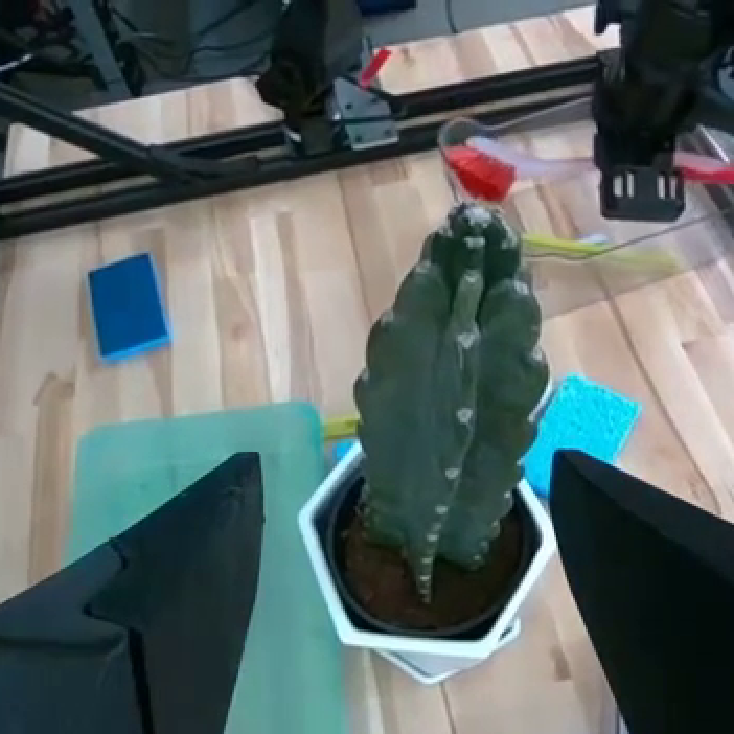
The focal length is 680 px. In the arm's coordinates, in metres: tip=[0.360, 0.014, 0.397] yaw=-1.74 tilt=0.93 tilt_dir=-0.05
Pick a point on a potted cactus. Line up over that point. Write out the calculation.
Potted cactus: pixel (456, 421)
Spot straight below the gripper: (467, 721)
Error right in the image: about 0.007 m
Error up in the image: about 0.062 m
Image right, in the arm's axes = (cos(yaw), sin(yaw)) = (cos(-1.74), sin(-1.74)) = (-0.168, -0.986)
Image up, in the arm's axes = (-sin(yaw), cos(yaw)) = (0.986, -0.168)
Move = error right * image right + error up * image up = 0.007 * (-0.168, -0.986) + 0.062 * (0.986, -0.168) = (0.060, -0.017) m
Goal = tip + move = (0.360, 0.014) + (0.060, -0.017) = (0.420, -0.003) m
Distance to move = sqrt(0.060^2 + (-0.017)^2) = 0.062 m
Lined up before the move (within 0.02 m)? 0.062 >= 0.02, so no
